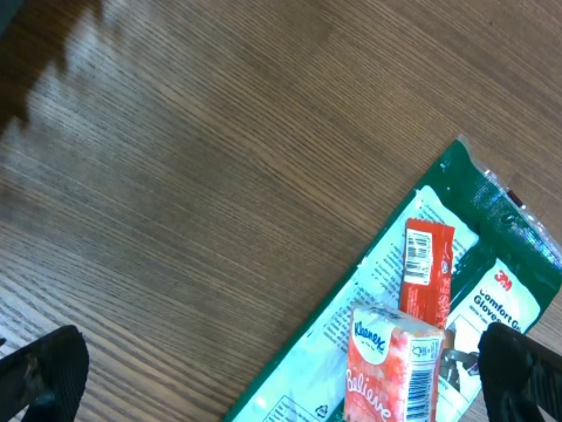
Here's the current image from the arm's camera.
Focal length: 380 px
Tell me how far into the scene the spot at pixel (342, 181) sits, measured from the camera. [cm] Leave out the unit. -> 24.2
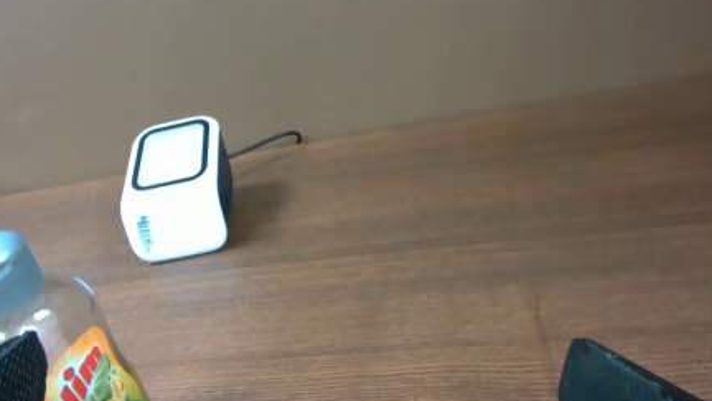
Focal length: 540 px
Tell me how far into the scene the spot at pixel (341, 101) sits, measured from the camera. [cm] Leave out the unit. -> 61.0
